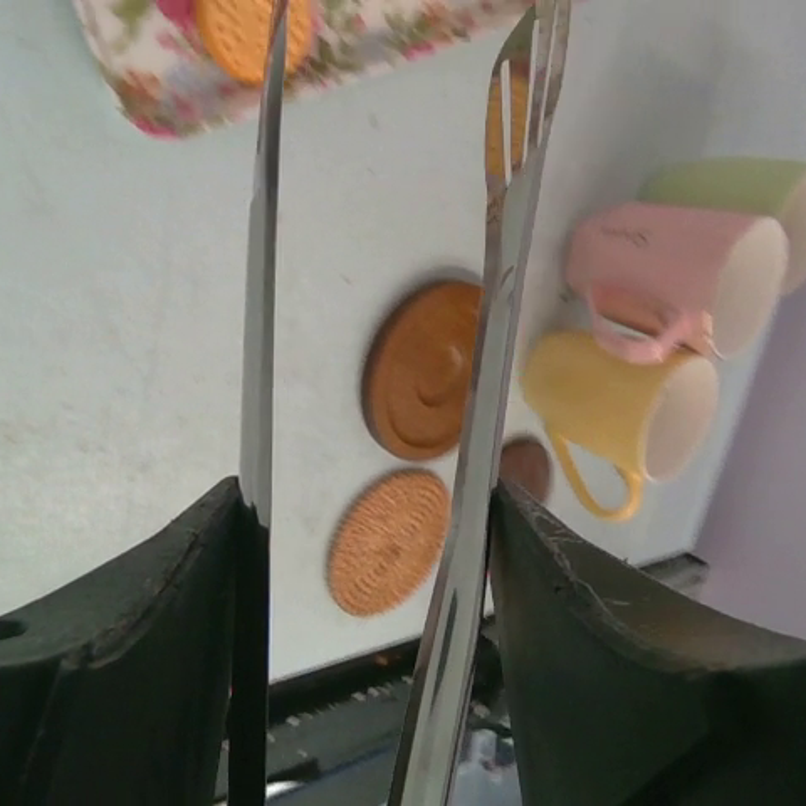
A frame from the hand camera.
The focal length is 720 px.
(1) What's the depth of the flowered tray at (x=182, y=99) in this frame in cm?
Solution: 27.8cm
(2) What is the distance that the fingertips are from the round orange biscuit at (x=390, y=536) in cm?
Solution: 30.6cm
(3) Horizontal alignment with the flowered tray at (x=182, y=99) requires moving which way, left or right?
Solution: left
